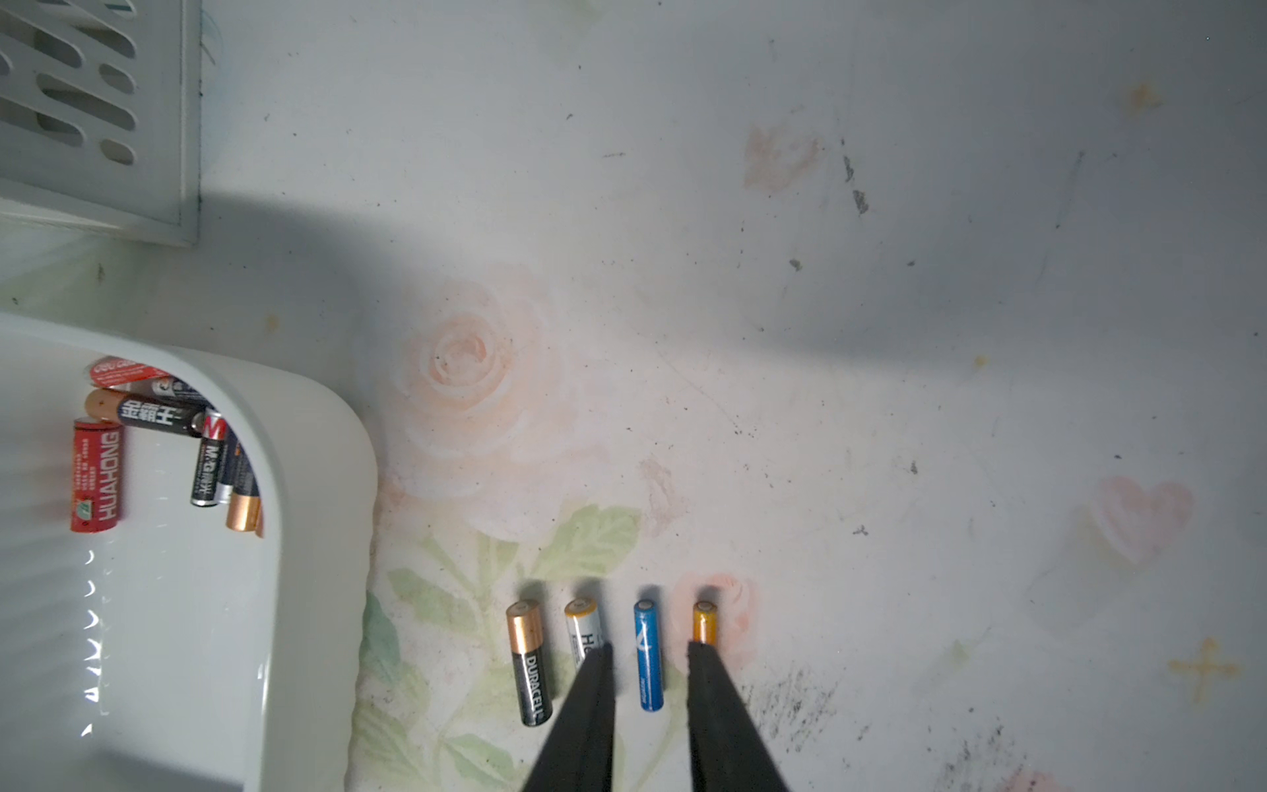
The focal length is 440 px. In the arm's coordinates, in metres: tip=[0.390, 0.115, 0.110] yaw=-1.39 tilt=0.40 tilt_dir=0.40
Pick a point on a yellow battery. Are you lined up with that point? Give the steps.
Yellow battery: pixel (706, 612)
Where the gripper would land: (659, 514)
Error right in the image ≈ 0.021 m
Error up in the image ≈ -0.037 m
Image right, in the arm's axes = (cos(yaw), sin(yaw)) = (cos(-1.39), sin(-1.39)) = (0.180, -0.984)
Image up, in the arm's axes = (-sin(yaw), cos(yaw)) = (0.984, 0.180)
Move = error right · image right + error up · image up = 0.021 · (0.180, -0.984) + (-0.037) · (0.984, 0.180) = (-0.033, -0.027) m
New position = tip + move = (0.390, 0.115) + (-0.033, -0.027) = (0.357, 0.088) m
Length of the move = √((-0.033)² + (-0.027)²) = 0.043 m
Lined up (within 0.02 m)? 0.043 ≥ 0.02, so no
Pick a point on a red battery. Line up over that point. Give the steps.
Red battery: pixel (112, 372)
Where the gripper would land: (659, 514)
Error right in the image ≈ -0.233 m
Error up in the image ≈ 0.055 m
Image right, in the arm's axes = (cos(yaw), sin(yaw)) = (cos(-1.39), sin(-1.39)) = (0.180, -0.984)
Image up, in the arm's axes = (-sin(yaw), cos(yaw)) = (0.984, 0.180)
Move = error right · image right + error up · image up = -0.233 · (0.180, -0.984) + 0.055 · (0.984, 0.180) = (0.012, 0.239) m
New position = tip + move = (0.390, 0.115) + (0.012, 0.239) = (0.402, 0.354) m
Length of the move = √(0.012² + 0.239²) = 0.239 m
Lined up to begin with (within 0.02 m)? 0.239 ≥ 0.02, so no
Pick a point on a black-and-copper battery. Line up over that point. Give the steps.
Black-and-copper battery: pixel (525, 612)
Where the gripper would land: (659, 514)
Error right in the image ≈ -0.056 m
Error up in the image ≈ -0.040 m
Image right, in the arm's axes = (cos(yaw), sin(yaw)) = (cos(-1.39), sin(-1.39)) = (0.180, -0.984)
Image up, in the arm's axes = (-sin(yaw), cos(yaw)) = (0.984, 0.180)
Move = error right · image right + error up · image up = -0.056 · (0.180, -0.984) + (-0.040) · (0.984, 0.180) = (-0.049, 0.048) m
New position = tip + move = (0.390, 0.115) + (-0.049, 0.048) = (0.341, 0.163) m
Length of the move = √((-0.049)² + 0.048²) = 0.069 m
Lined up to begin with (within 0.02 m)? 0.069 ≥ 0.02, so no
